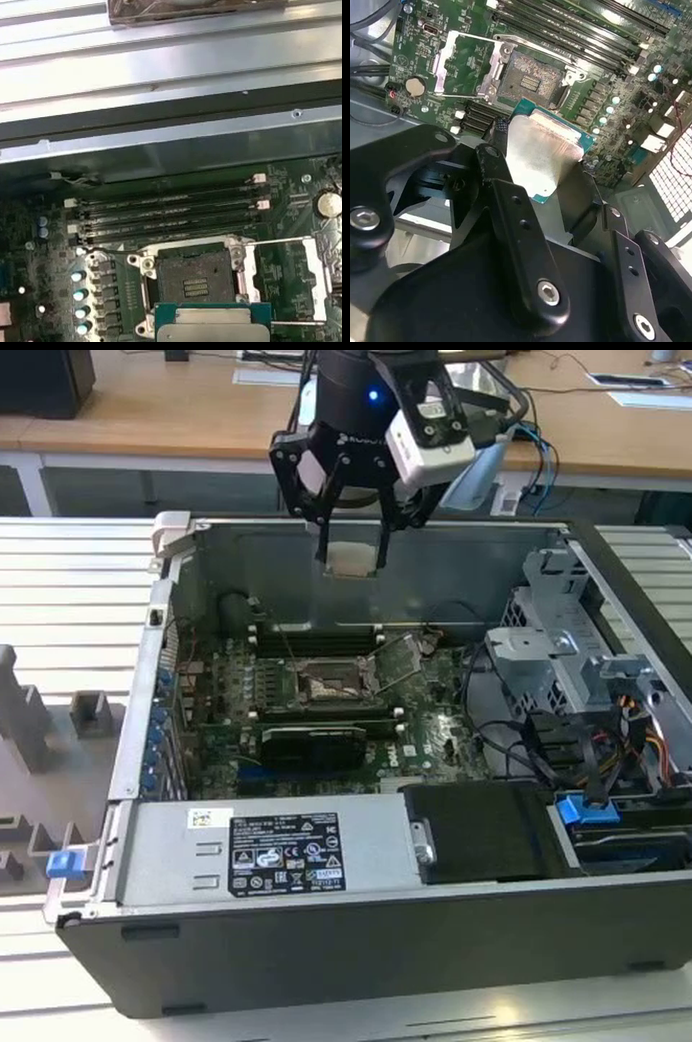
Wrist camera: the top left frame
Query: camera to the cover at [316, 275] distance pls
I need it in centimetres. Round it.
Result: Approximately 32 cm
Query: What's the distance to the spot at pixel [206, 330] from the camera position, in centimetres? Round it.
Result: Approximately 16 cm
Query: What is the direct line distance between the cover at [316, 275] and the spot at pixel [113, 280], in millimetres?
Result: Approximately 159 mm
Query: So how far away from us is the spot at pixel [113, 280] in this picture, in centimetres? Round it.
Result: Approximately 32 cm
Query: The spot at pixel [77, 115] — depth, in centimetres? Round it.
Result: Approximately 19 cm
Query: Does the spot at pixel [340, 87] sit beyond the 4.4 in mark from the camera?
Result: Yes
